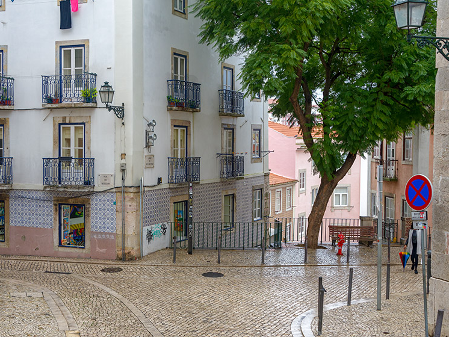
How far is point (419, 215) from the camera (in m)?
9.203
